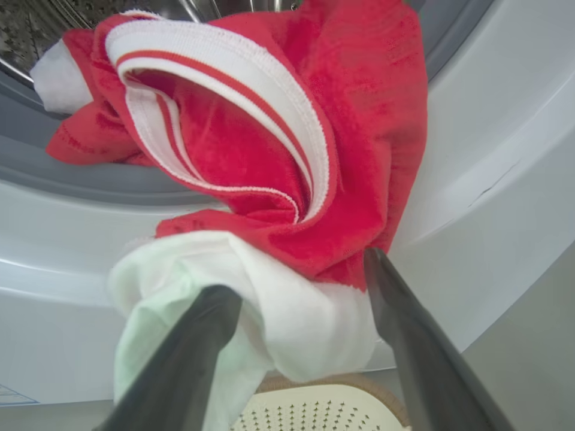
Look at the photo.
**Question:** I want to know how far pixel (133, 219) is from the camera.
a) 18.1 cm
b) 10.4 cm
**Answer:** a

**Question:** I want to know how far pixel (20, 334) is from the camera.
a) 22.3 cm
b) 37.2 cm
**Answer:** a

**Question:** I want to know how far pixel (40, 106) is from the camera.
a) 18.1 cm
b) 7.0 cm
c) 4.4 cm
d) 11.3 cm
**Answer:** a

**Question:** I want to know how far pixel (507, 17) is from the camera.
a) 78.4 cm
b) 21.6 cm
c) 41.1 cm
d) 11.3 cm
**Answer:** d

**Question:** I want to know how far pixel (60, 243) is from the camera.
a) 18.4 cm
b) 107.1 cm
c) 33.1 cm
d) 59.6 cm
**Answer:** a

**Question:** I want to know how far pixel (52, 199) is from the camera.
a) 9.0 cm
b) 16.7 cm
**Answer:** b

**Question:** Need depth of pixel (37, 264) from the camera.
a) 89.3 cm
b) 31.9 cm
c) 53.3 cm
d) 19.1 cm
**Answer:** d

